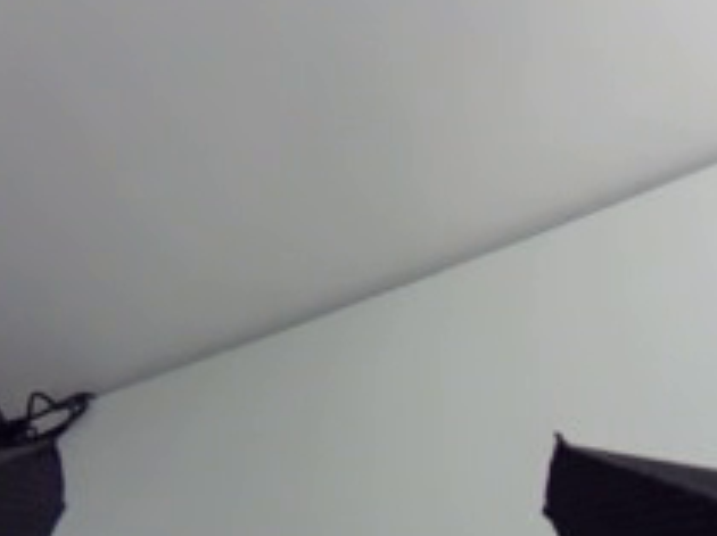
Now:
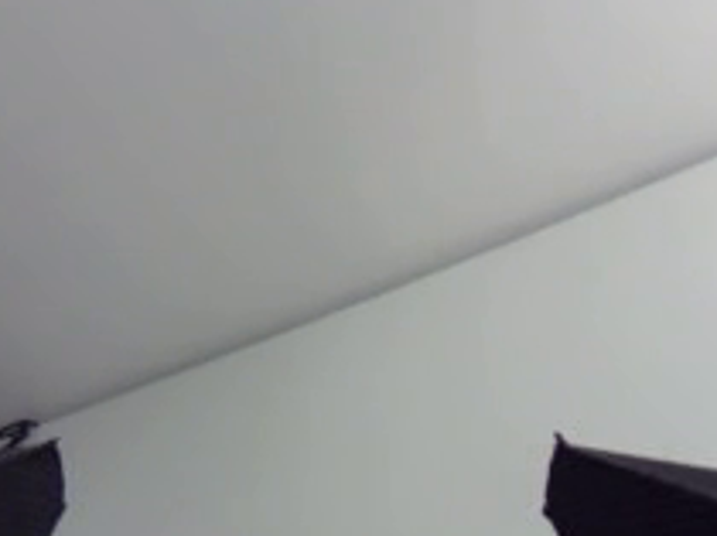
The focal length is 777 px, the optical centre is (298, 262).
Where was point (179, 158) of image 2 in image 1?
[232, 144]
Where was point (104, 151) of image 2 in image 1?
[158, 137]
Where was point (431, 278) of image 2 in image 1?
[472, 261]
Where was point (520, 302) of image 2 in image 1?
[560, 293]
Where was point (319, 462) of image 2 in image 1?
[378, 447]
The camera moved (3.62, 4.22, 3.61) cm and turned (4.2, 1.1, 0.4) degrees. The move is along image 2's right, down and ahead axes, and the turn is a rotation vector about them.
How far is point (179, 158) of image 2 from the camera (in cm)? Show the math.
Match in image 1: (232, 144)
Lens distortion: small
With the camera's turn undone = (232, 144) rotated by (-4.2, -1.1, -0.4) degrees = (217, 202)
Disparity in y = 202 - 158 = 44 px
Pixels from centre = 202 - 262 = -60 px
Depth = (focal length * move down - pixels from centre * move ahead) / disparity = (777 * 4.22 - (-60) * 3.61) / 44 = (3278.94 - (-216.6)) / 44 = 3495.54 / 44 = 79.4 cm
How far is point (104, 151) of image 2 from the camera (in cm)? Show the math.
Match in image 1: (158, 137)
Lens distortion: small
With the camera's turn undone = (158, 137) rotated by (-4.2, -1.1, -0.4) degrees = (143, 196)
Disparity in y = 196 - 151 = 45 px
Pixels from centre = 196 - 262 = -66 px
Depth = (focal length * move down - pixels from centre * move ahead) / disparity = (777 * 4.22 - (-66) * 3.61) / 45 = (3278.94 - (-238.26)) / 45 = 3517.2 / 45 = 78.2 cm
